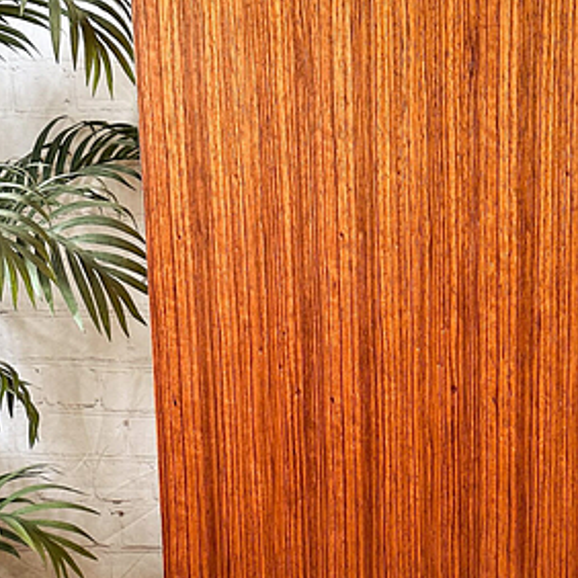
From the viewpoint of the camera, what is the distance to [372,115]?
1.39m

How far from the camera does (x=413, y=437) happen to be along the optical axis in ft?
4.65

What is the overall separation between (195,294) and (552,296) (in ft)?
1.32

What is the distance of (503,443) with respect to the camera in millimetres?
1404

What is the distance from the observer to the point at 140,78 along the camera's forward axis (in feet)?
4.62

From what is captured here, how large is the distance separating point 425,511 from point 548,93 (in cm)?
49

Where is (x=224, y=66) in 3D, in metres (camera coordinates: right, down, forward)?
(-0.07, -0.24, 1.40)

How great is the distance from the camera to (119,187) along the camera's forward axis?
86.3 inches

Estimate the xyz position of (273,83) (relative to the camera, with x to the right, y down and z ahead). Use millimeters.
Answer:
(-15, -223, 1395)

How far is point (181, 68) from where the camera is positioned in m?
1.40

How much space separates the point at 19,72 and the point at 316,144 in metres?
0.91

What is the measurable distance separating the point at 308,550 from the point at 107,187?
906mm

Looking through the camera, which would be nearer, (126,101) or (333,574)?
(333,574)

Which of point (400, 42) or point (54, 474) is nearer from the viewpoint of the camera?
point (400, 42)

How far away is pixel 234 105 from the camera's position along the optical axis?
1.40 m

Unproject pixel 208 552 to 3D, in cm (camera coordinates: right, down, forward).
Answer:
(-10, 31, 145)

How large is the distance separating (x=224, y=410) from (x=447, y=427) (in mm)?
259

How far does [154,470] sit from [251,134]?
0.97 m

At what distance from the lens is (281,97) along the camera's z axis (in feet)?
4.58

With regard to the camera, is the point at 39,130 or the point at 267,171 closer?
the point at 267,171

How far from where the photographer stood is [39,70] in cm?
215
